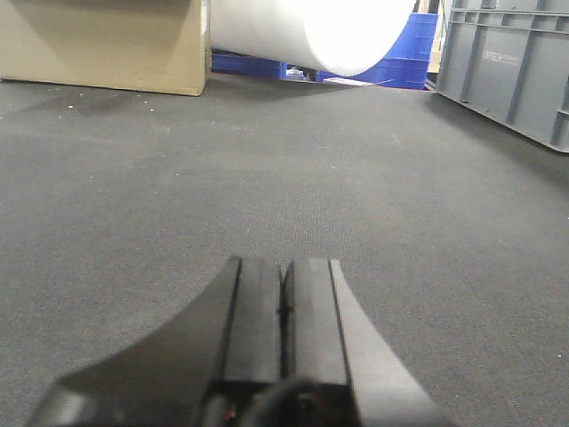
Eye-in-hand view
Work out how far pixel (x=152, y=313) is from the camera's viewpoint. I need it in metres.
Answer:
0.321 m
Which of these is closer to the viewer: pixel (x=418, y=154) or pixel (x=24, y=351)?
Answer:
Pixel (x=24, y=351)
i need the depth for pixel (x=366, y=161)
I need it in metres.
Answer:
0.681 m
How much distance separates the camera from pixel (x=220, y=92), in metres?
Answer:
1.087 m
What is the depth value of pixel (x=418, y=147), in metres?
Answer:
0.775 m
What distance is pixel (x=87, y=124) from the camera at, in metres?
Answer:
0.757 m
